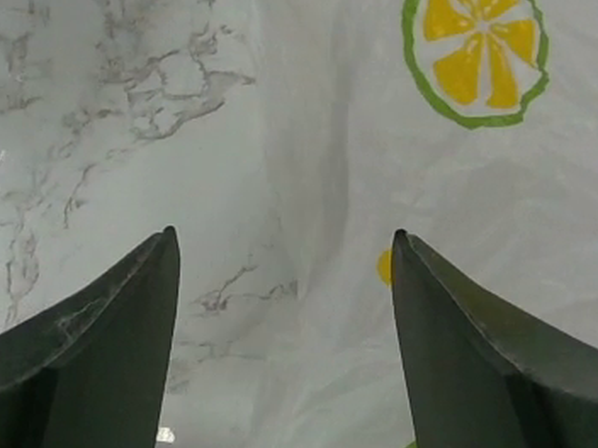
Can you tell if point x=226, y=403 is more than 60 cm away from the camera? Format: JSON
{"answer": false}
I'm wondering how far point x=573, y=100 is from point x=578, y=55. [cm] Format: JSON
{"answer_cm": 1.8}
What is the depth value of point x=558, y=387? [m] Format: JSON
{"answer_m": 0.070}
